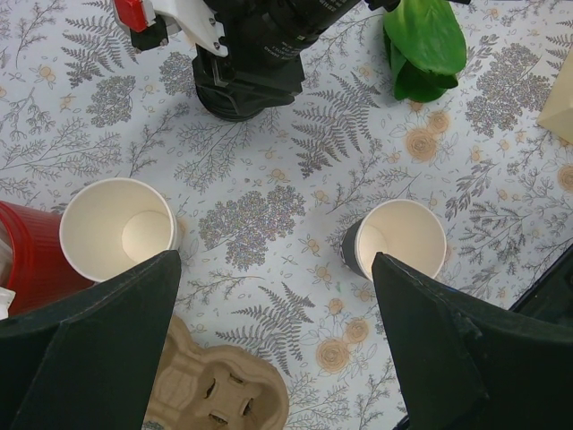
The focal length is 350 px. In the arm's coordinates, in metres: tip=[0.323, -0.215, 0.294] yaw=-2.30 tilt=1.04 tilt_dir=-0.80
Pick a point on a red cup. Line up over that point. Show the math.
Red cup: at (42, 278)
Spot straight below the gripper: (247, 270)
Error right in the image ≈ -0.171 m
Error up in the image ≈ -0.012 m
Image right, in the arm's axes = (cos(yaw), sin(yaw)) = (cos(-2.30), sin(-2.30)) = (-0.666, -0.746)
Image up, in the arm's axes = (-sin(yaw), cos(yaw)) = (0.746, -0.666)
Move = error right · image right + error up · image up = -0.171 · (-0.666, -0.746) + (-0.012) · (0.746, -0.666) = (0.105, 0.136) m
Goal = tip + move = (0.323, -0.215) + (0.105, 0.136) = (0.428, -0.079) m
Distance to move = √(0.105² + 0.136²) = 0.172 m
Lined up before the move (within 0.02 m)? 0.172 ≥ 0.02, so no
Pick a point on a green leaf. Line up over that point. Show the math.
Green leaf: at (423, 27)
Spot straight below the gripper: (247, 270)
Error right in the image ≈ 0.193 m
Error up in the image ≈ 0.280 m
Image right, in the arm's axes = (cos(yaw), sin(yaw)) = (cos(-2.30), sin(-2.30)) = (-0.666, -0.746)
Image up, in the arm's axes = (-sin(yaw), cos(yaw)) = (0.746, -0.666)
Move = error right · image right + error up · image up = 0.193 · (-0.666, -0.746) + 0.280 · (0.746, -0.666) = (0.080, -0.330) m
Goal = tip + move = (0.323, -0.215) + (0.080, -0.330) = (0.403, -0.545) m
Distance to move = √(0.080² + (-0.330)²) = 0.340 m
Lined up before the move (within 0.02 m)? 0.340 ≥ 0.02, so no
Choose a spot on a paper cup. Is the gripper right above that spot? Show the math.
Paper cup: at (118, 223)
Spot straight below the gripper: (247, 270)
Error right in the image ≈ -0.138 m
Error up in the image ≈ 0.045 m
Image right, in the arm's axes = (cos(yaw), sin(yaw)) = (cos(-2.30), sin(-2.30)) = (-0.666, -0.746)
Image up, in the arm's axes = (-sin(yaw), cos(yaw)) = (0.746, -0.666)
Move = error right · image right + error up · image up = -0.138 · (-0.666, -0.746) + 0.045 · (0.746, -0.666) = (0.125, 0.073) m
Goal = tip + move = (0.323, -0.215) + (0.125, 0.073) = (0.448, -0.142) m
Distance to move = √(0.125² + 0.073²) = 0.145 m
Lined up (within 0.02 m)? 0.145 ≥ 0.02, so no
